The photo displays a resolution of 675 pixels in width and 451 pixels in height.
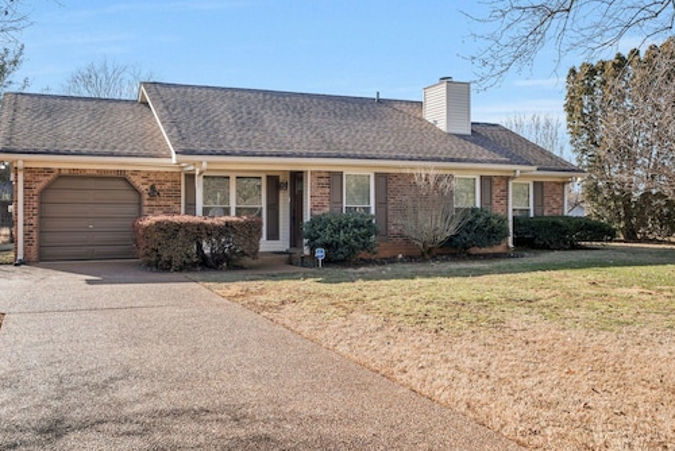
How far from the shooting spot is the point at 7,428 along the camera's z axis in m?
4.02

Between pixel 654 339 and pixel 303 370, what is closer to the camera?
pixel 303 370

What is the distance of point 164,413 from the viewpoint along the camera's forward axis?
436 centimetres

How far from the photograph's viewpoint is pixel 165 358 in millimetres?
5915

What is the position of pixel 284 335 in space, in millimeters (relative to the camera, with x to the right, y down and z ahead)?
(-590, 1216, 7057)

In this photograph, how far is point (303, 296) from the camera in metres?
9.64

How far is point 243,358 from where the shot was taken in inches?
235

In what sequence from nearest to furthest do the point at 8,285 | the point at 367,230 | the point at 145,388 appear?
1. the point at 145,388
2. the point at 8,285
3. the point at 367,230

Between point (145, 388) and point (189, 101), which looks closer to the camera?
point (145, 388)

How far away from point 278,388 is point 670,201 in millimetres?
21312

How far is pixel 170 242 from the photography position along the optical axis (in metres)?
12.6

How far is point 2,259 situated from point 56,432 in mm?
12535

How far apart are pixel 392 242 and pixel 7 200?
15725 millimetres

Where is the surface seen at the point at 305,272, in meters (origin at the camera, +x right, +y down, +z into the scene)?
(-0.65, 0.95, 13.05)

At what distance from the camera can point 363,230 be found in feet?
47.7

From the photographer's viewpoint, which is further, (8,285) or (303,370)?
(8,285)

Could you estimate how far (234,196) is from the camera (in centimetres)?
1651

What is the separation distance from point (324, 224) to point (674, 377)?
956 cm

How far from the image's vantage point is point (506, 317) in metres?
7.88

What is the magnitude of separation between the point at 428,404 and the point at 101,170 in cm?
1198

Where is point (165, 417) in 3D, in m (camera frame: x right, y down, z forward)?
(-1.16, 1.30, 4.28)

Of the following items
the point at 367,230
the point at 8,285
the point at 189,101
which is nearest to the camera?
the point at 8,285

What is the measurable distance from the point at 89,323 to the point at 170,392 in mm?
3113
